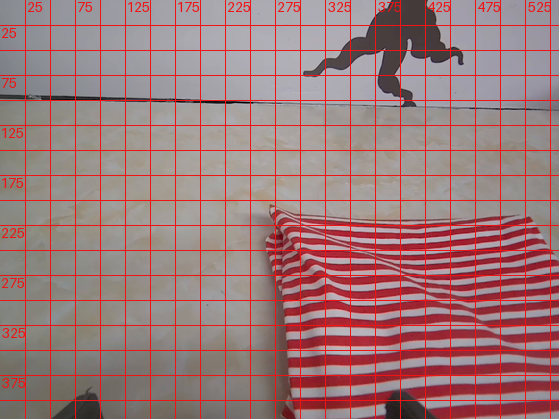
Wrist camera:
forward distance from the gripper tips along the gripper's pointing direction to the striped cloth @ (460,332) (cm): 8
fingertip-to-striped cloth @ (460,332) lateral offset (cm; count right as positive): 14
